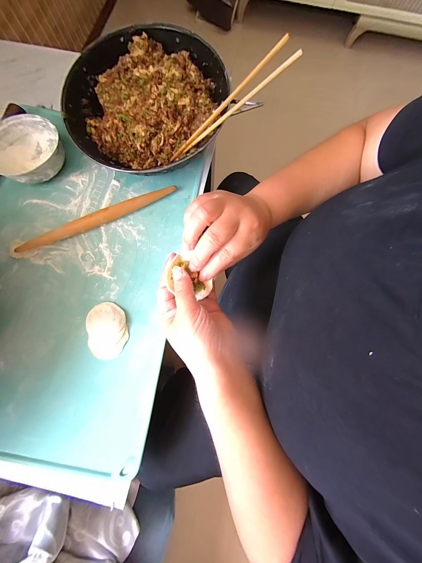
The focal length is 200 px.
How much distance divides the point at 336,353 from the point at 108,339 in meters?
0.35

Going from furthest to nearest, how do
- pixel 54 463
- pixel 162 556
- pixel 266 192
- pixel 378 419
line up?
1. pixel 162 556
2. pixel 54 463
3. pixel 266 192
4. pixel 378 419

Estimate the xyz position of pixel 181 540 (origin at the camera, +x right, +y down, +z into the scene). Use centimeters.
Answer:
(-12.9, 114.1, 89.8)

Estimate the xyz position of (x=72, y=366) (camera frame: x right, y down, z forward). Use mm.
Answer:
(-244, 149, 358)

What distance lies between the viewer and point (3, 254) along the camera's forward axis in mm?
404

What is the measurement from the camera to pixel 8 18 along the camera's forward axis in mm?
899

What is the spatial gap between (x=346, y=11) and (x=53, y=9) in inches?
67.16

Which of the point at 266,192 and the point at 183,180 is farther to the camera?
the point at 183,180

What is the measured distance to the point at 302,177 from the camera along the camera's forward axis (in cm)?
25.7

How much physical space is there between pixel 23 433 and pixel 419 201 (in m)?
0.58

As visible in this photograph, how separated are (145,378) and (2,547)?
38.8 cm

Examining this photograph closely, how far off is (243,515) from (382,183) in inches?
12.65

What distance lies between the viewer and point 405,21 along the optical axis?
4.035 ft

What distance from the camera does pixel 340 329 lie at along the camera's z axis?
15.5 centimetres

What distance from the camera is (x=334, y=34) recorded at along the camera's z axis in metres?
1.34

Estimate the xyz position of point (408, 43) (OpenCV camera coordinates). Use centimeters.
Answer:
(128.2, -154.5, 132.5)

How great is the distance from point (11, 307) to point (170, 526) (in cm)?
59.4

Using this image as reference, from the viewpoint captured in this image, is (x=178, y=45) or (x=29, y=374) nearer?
(x=29, y=374)

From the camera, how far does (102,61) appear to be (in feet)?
1.38

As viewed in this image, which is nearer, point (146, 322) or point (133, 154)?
point (146, 322)

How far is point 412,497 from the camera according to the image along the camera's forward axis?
0.352ft

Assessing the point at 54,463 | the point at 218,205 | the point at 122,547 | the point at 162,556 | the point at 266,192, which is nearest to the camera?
the point at 218,205

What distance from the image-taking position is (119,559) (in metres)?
0.40
